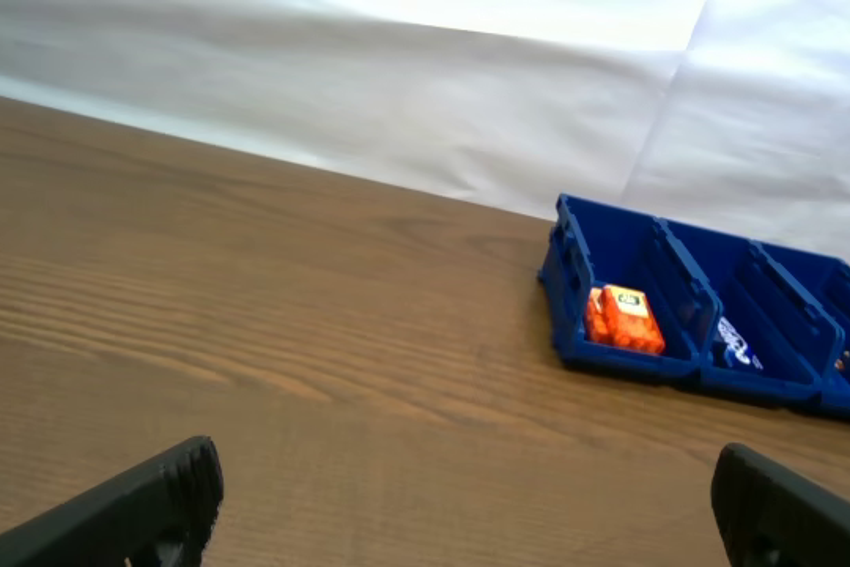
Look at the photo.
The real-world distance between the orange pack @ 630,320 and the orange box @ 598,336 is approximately 1.1 in.
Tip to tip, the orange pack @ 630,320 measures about 2.1 in.
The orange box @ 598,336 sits 15.0 in from the camera.
